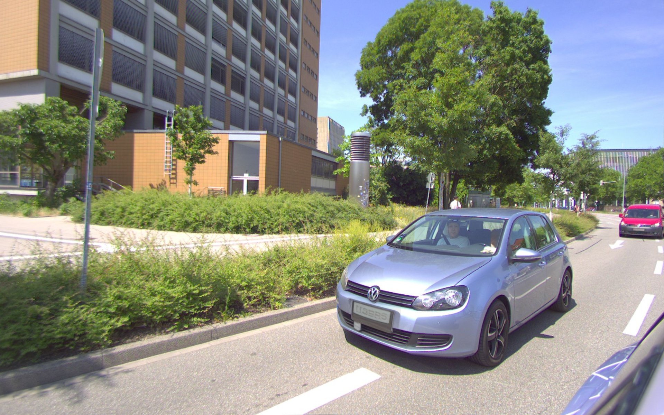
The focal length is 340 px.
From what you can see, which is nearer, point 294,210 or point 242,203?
point 242,203

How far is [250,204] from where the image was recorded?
1288cm

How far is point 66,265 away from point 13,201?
19.9 m

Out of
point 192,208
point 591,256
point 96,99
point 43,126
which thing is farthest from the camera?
point 43,126

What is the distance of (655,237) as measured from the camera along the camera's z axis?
18.2 metres

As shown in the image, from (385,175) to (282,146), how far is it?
1994cm

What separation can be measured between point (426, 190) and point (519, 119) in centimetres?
1529

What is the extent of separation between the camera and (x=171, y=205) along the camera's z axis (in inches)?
527

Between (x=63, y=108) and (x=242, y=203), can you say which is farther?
(x=63, y=108)

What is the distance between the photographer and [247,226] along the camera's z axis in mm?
12459

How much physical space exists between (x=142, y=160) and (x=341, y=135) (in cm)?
1315

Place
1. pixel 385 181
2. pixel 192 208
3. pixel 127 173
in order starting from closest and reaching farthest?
pixel 192 208 → pixel 127 173 → pixel 385 181

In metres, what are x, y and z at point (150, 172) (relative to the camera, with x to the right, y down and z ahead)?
(-11.48, -1.96, 22.26)

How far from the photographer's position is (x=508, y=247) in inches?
172

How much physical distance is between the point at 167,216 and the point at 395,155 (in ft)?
28.2

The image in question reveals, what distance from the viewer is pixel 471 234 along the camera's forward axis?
19.7 ft

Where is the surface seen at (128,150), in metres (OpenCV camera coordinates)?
(-13.19, -3.34, 22.68)

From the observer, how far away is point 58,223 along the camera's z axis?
541 inches

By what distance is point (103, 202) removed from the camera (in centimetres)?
1440

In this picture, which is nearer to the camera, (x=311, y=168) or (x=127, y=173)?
(x=127, y=173)

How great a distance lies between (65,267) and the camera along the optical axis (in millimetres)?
3868

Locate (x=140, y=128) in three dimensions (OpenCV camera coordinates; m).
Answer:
(-14.36, -5.50, 26.32)

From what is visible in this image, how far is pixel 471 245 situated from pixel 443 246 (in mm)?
391
